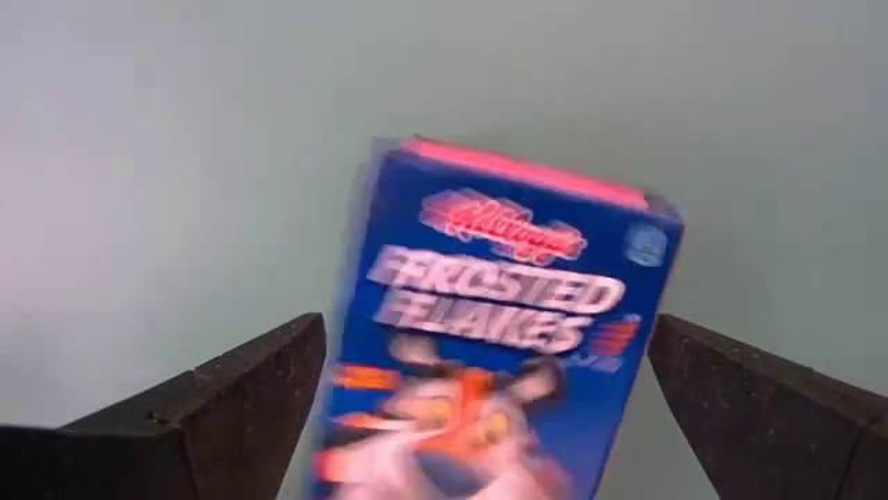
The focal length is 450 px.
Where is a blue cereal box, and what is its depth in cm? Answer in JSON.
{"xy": [519, 250], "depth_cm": 9.7}
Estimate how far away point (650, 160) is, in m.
0.141
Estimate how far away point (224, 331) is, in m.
0.154
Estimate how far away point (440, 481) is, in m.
0.109
